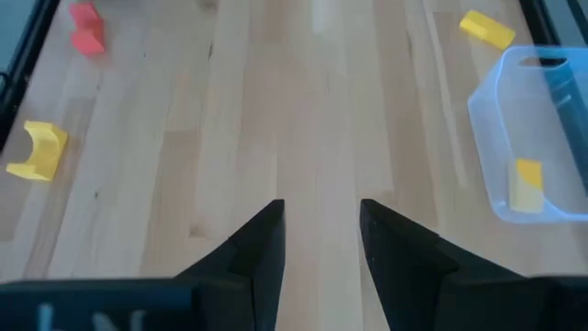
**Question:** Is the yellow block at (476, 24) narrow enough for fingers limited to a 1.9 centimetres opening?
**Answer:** No

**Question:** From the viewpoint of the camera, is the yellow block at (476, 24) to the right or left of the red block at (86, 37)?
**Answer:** right

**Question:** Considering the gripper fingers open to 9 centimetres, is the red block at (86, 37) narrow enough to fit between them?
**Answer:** Yes

